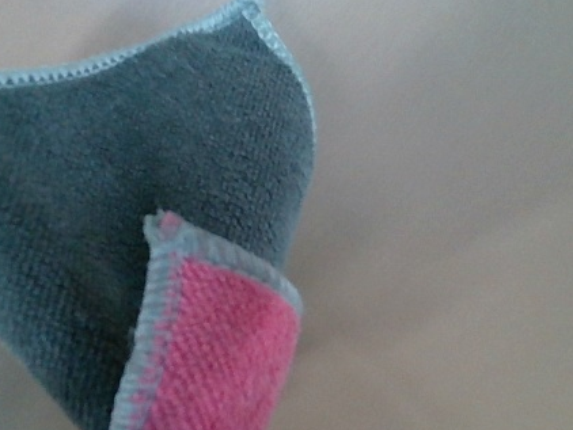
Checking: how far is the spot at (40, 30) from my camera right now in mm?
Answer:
approximately 168 millimeters
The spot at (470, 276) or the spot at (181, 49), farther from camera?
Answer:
the spot at (470, 276)
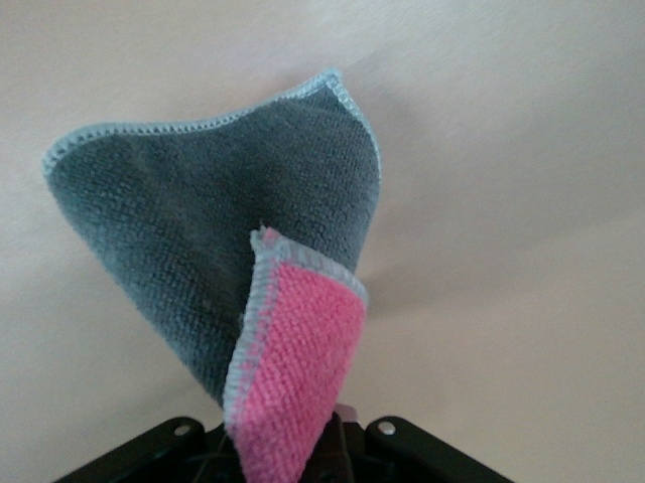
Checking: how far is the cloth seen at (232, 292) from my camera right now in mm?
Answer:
approximately 119 millimeters
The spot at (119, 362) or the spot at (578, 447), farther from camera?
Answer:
the spot at (578, 447)
